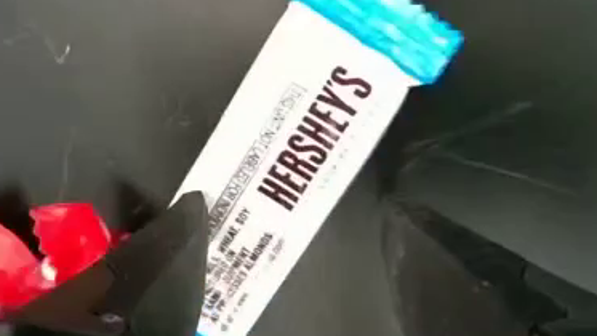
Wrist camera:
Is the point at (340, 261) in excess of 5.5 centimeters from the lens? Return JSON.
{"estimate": true}
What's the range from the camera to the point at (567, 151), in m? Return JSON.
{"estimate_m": 0.118}
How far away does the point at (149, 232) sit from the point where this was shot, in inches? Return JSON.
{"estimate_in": 3.4}
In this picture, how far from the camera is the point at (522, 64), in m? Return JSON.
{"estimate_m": 0.112}
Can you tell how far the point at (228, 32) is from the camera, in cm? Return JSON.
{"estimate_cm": 11.4}
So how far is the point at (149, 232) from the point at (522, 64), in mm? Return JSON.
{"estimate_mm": 83}
